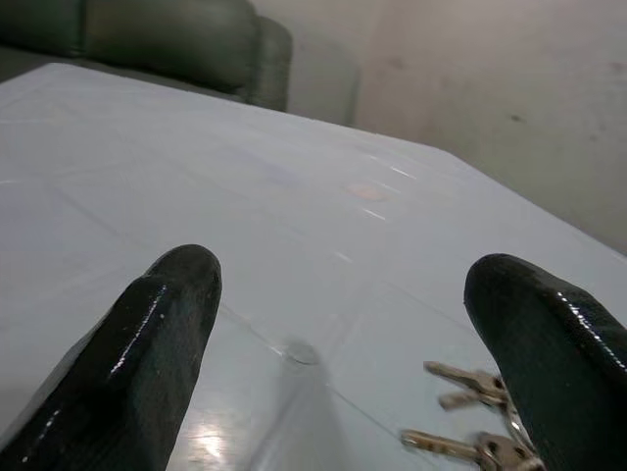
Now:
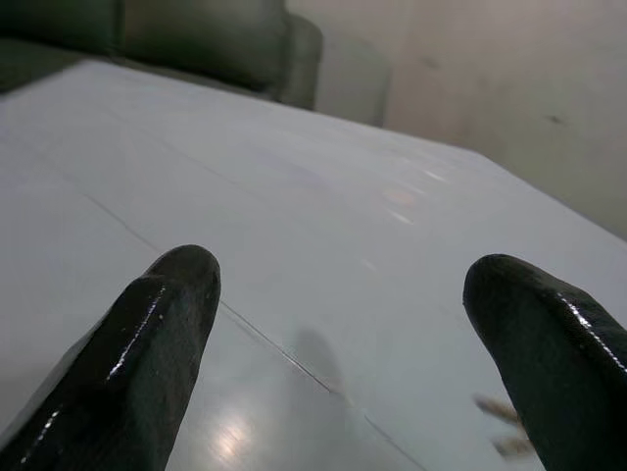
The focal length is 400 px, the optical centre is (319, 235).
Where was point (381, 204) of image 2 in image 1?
[347, 198]
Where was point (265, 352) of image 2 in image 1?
[234, 329]
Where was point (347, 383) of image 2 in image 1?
[309, 353]
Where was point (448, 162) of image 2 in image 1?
[414, 159]
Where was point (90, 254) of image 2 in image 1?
[66, 246]
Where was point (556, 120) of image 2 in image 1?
[516, 117]
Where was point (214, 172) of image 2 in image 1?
[184, 170]
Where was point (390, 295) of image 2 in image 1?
[352, 279]
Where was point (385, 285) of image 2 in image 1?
[348, 270]
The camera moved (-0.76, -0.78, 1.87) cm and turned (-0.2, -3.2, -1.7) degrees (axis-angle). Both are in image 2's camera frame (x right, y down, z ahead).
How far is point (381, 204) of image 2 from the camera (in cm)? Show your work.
In image 1: (347, 198)
Lens distortion: small
Corrected for the turn = (347, 198) rotated by (0.2, 3.2, 1.7) degrees = (371, 198)
Disparity in x = 371 - 381 = -10 px
Pixels from centre = 371 - 319 = 52 px
Depth = (focal length * move right - pixels from centre * move ahead) / disparity = (400 * (-0.76) - 52 * 1.87) / (-10) = (-304 - 97.24) / (-10) = -401.24 / (-10) = 40.1 cm
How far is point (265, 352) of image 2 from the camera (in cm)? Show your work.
In image 1: (234, 329)
Lens distortion: small
Corrected for the turn = (234, 329) rotated by (0.2, 3.2, 1.7) degrees = (254, 324)
Disparity in y = 324 - 352 = -28 px
Pixels from centre = 324 - 235 = 89 px
Depth = (focal length * move down - pixels from centre * move ahead) / disparity = (400 * (-0.78) - 89 * 1.87) / (-28) = (-312 - 166.43) / (-28) = -478.43 / (-28) = 17.1 cm
